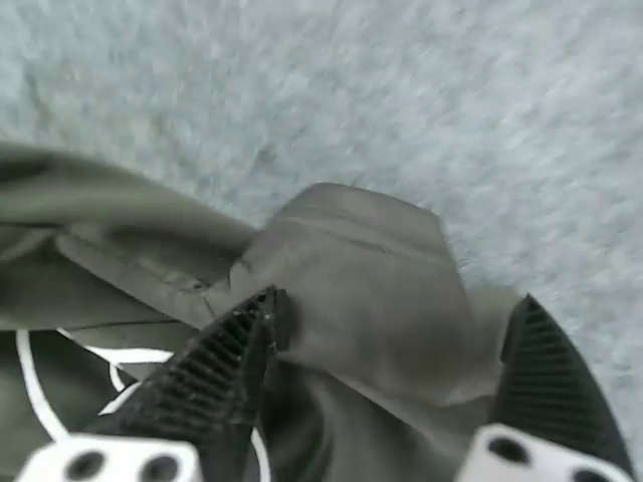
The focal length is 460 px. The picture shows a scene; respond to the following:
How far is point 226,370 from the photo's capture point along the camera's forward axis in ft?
0.320

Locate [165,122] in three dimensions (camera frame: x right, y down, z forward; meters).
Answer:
(-0.048, -0.036, 0.147)

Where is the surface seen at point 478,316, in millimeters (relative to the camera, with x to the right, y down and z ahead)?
(54, 27, 150)

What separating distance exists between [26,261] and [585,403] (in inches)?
6.26

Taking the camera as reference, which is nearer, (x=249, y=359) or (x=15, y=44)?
(x=249, y=359)

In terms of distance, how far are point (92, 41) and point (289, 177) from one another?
7.2 cm

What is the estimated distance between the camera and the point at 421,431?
152 mm

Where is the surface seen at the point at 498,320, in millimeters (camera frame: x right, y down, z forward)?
(60, 28, 149)

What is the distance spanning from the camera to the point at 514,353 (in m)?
0.096

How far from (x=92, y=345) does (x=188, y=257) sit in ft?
0.142

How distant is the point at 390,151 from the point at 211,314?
78mm

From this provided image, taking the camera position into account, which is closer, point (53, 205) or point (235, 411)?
point (235, 411)

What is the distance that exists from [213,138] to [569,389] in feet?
0.387

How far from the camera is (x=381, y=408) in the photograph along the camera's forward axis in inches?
6.11

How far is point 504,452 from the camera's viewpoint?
0.074 meters

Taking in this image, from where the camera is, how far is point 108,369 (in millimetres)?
154

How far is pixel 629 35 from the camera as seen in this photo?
0.131 metres

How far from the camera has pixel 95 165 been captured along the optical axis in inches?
5.82

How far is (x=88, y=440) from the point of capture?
75 mm

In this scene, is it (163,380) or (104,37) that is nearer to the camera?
(163,380)

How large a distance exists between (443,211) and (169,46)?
0.101 metres
